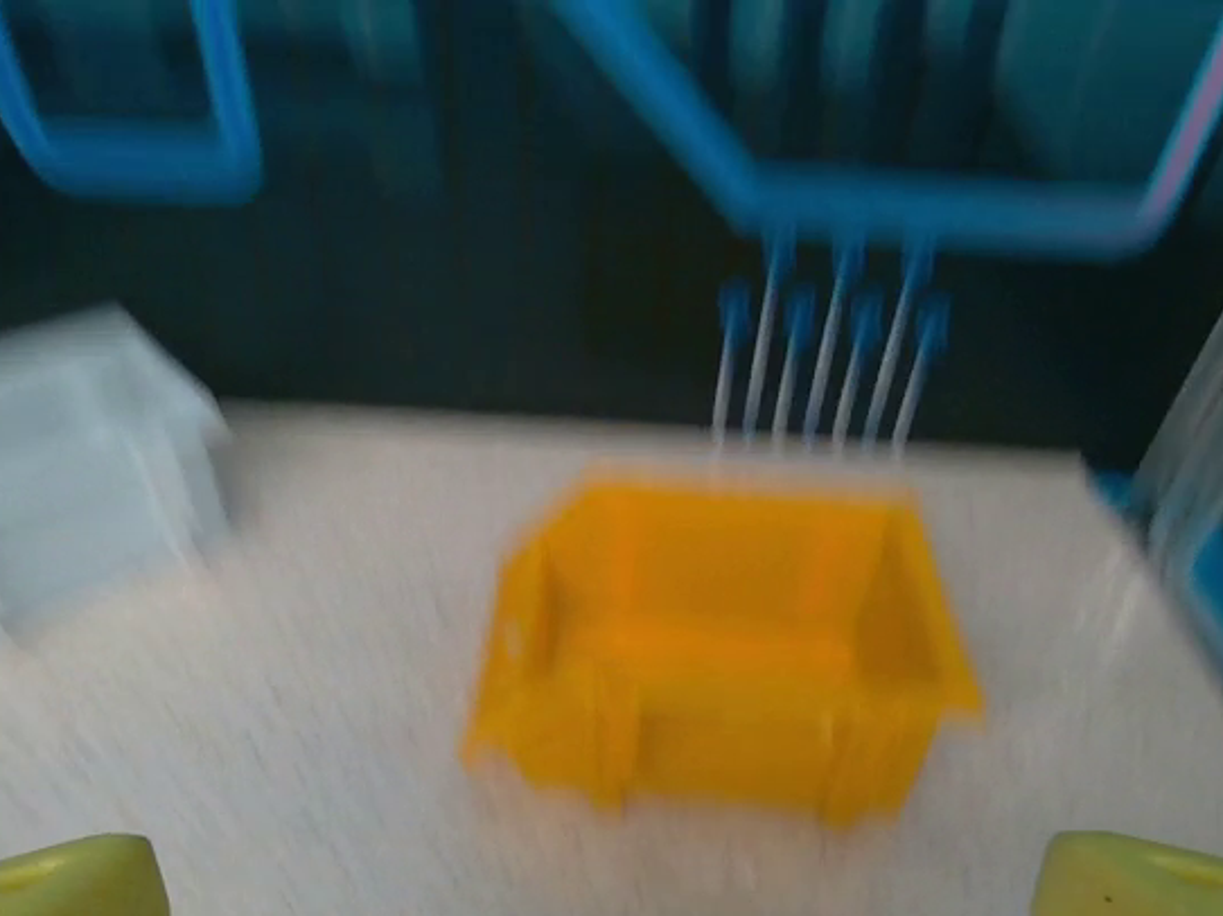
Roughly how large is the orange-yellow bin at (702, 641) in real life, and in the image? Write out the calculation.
Physical size ≈ 18.2 cm
Edge pixels: (492, 630), (971, 668)
Size in the image = √((971 − 492)² + (668 − 630)²) = 481 px
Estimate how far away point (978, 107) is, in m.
0.421
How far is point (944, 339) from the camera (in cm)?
49.7
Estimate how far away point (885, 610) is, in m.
0.369
